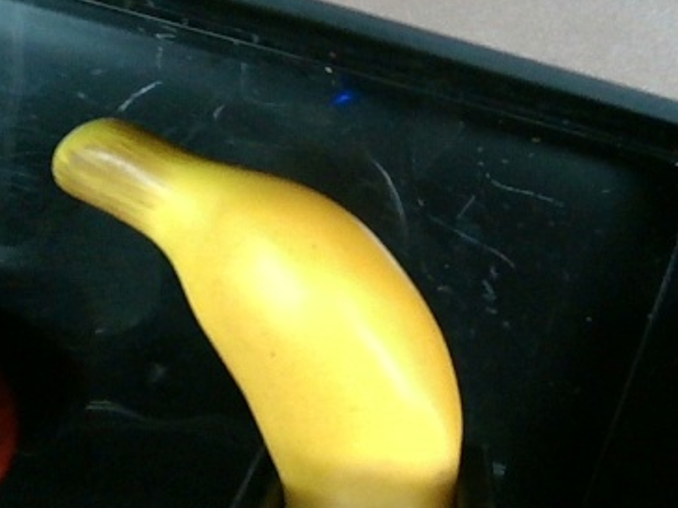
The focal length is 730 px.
How far away does the yellow banana at 322,344 sit from the point where this was shot? A rough figure will do.
Answer: 0.13 metres
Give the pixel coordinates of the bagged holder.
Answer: not in the image
What's the camera's distance to pixel 73,413? A rough figure will do.
Answer: 0.24 metres
